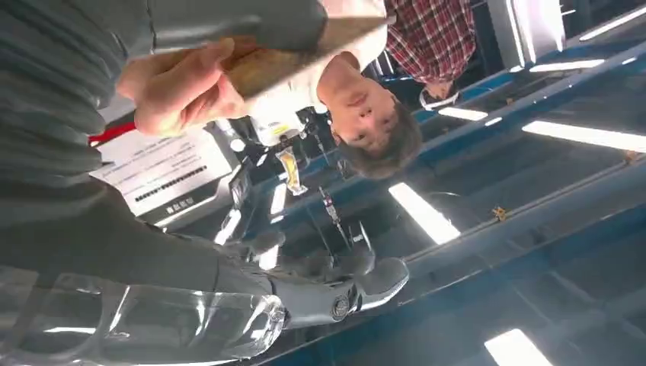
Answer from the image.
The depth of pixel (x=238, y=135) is 2.0m.
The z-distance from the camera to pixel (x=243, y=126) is 2.0m.
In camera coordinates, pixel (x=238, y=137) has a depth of 2.0m.
